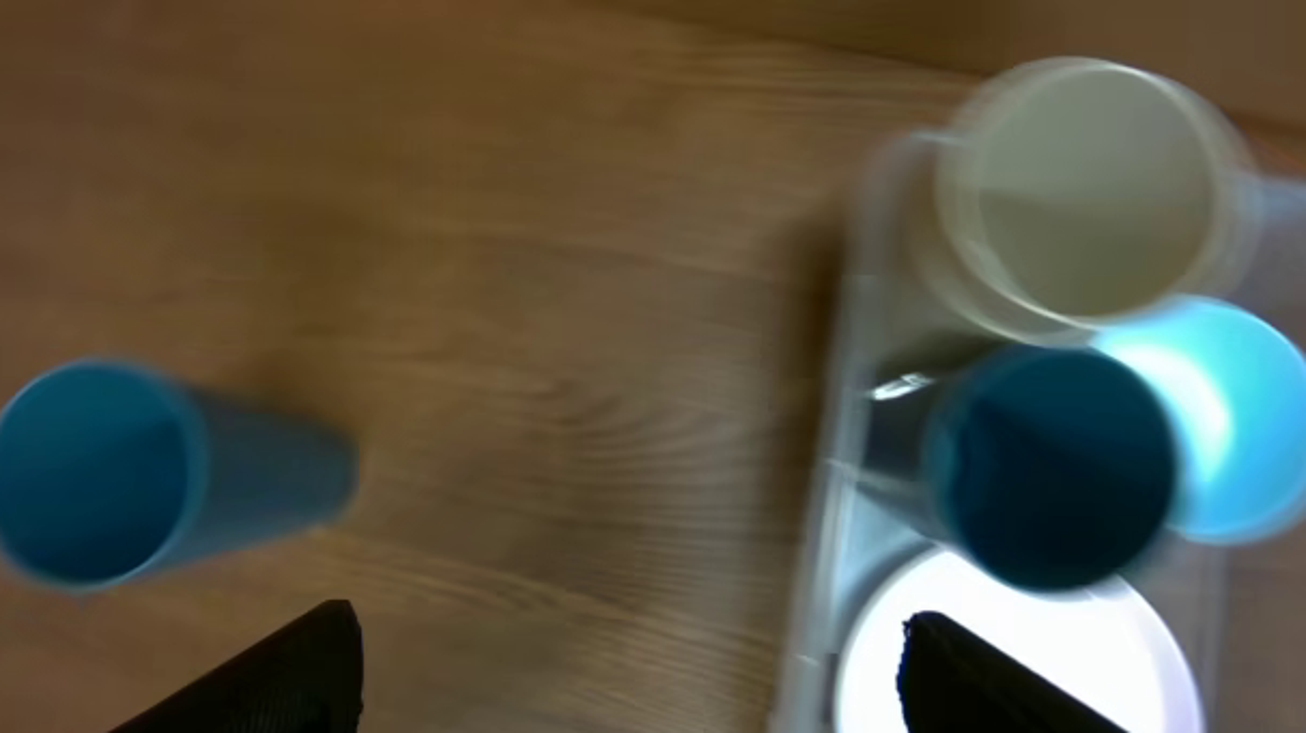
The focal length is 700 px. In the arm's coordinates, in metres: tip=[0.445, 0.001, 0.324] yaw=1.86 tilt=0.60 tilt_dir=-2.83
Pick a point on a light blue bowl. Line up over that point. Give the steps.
Light blue bowl: pixel (1229, 375)
Spot straight below the gripper: (645, 521)
Error right in the picture ≈ 0.318 m
Error up in the picture ≈ 0.082 m
Picture right, in the arm's axes = (cos(yaw), sin(yaw)) = (cos(1.86), sin(1.86)) = (-0.285, 0.958)
Picture up, in the arm's axes = (-sin(yaw), cos(yaw)) = (-0.958, -0.285)
Move = error right × picture right + error up × picture up = 0.318 × (-0.285, 0.958) + 0.082 × (-0.958, -0.285) = (-0.169, 0.281) m
New position = tip + move = (0.445, 0.001) + (-0.169, 0.281) = (0.276, 0.282) m
Distance to move = √((-0.169)² + 0.281²) = 0.328 m
Lined up already (within 0.02 m)? 0.328 ≥ 0.02, so no
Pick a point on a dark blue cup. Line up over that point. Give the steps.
Dark blue cup: pixel (145, 476)
Spot straight below the gripper: (645, 521)
Error right in the picture ≈ -0.242 m
Error up in the picture ≈ 0.024 m
Picture right, in the arm's axes = (cos(yaw), sin(yaw)) = (cos(1.86), sin(1.86)) = (-0.285, 0.958)
Picture up, in the arm's axes = (-sin(yaw), cos(yaw)) = (-0.958, -0.285)
Move = error right × picture right + error up × picture up = -0.242 × (-0.285, 0.958) + 0.024 × (-0.958, -0.285) = (0.046, -0.239) m
New position = tip + move = (0.445, 0.001) + (0.046, -0.239) = (0.491, -0.238) m
Distance to move = √(0.046² + (-0.239)²) = 0.243 m
Lined up already (within 0.02 m)? 0.243 ≥ 0.02, so no
